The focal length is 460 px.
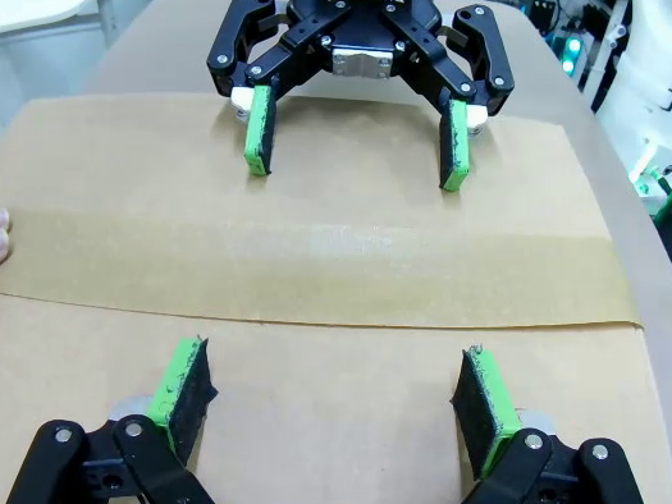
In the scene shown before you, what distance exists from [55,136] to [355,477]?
0.238 m

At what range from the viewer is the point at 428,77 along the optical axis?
0.220 metres

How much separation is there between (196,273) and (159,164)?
0.073 metres

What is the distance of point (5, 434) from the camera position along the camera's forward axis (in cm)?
11.9

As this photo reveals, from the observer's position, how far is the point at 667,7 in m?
0.413

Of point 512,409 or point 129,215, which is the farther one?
point 129,215

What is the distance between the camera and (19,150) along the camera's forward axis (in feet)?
0.729

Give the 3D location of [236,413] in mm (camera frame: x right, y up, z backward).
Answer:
(-31, -52, -140)

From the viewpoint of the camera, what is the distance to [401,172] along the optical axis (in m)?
0.221

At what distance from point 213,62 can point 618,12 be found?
157.3 cm

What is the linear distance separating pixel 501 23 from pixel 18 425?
70.7 cm

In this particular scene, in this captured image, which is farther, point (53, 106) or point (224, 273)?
point (53, 106)

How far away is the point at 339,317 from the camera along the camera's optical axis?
0.548 feet

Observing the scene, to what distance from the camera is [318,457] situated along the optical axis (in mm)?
132

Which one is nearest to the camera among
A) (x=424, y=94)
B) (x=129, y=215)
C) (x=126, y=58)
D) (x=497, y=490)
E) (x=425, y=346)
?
(x=497, y=490)

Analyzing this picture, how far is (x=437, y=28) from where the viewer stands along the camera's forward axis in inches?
8.94

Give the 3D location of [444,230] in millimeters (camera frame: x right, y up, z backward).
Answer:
(47, 9, -198)

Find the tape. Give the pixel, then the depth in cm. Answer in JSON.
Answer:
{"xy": [311, 269], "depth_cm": 18.1}
